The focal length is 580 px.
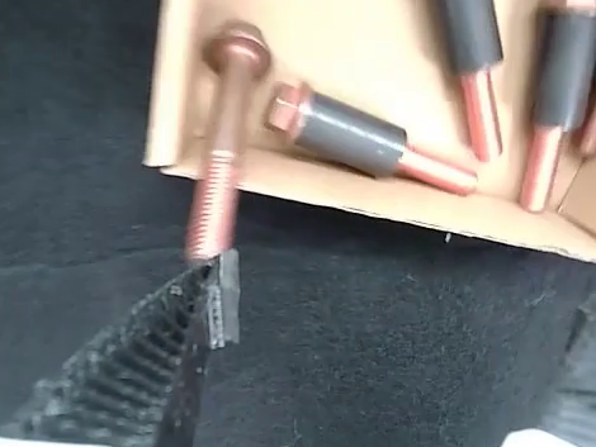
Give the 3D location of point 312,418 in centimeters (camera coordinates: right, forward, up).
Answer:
(0.5, 21.0, -6.9)

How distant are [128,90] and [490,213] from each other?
0.362 feet

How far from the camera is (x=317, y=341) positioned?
19.8cm

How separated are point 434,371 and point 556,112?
97 mm

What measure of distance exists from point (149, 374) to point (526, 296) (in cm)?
14.3

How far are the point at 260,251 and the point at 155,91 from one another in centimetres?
5.9

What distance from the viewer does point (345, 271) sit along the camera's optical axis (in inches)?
7.41

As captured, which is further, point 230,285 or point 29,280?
point 29,280

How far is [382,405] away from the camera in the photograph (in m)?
0.210

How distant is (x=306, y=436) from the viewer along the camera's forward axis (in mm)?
213

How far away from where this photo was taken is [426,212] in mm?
160

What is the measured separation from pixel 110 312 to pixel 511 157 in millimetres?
135

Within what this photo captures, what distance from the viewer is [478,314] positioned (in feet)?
0.650

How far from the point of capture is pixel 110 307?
0.186 meters

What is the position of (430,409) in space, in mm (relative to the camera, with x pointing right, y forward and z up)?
(47, 212, -66)

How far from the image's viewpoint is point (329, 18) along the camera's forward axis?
155 mm

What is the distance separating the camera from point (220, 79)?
0.156 meters

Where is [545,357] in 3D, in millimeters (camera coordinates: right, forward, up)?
(86, 207, -47)

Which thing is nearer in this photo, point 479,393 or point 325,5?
point 325,5

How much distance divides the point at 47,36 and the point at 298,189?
0.079 metres
